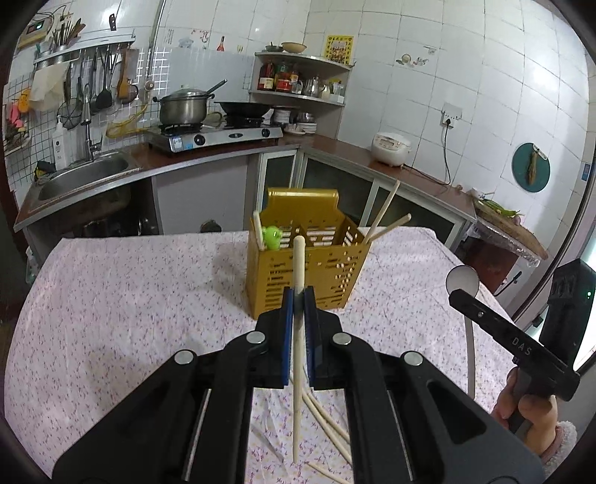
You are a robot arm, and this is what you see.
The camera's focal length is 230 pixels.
The surface at column 339, row 77 is how far from the surface at column 225, row 331? Tell me briefly.
About 1.89 m.
camera distance: the surface at column 127, row 240 less than the surface at column 493, row 221? (Y/N)
Y
Where along the depth axis is the surface at column 245, row 195, counting from the camera? Tell me briefly.
1.30 m.
depth from camera for the surface at column 274, row 142
Tell me briefly.
Looks like 1.24 m.
How far apart, point to point, are the surface at column 127, row 240 and the surface at column 274, row 142? Tell me briefly.
That's roughly 1.04 m.
Say which is more distant from the camera: the surface at column 225, row 331 or the surface at column 339, row 77. Tell me briefly.
It would be the surface at column 339, row 77.
From this vantage point, how far off is the surface at column 282, row 101? Tell me briefly.
Roughly 1.63 m.
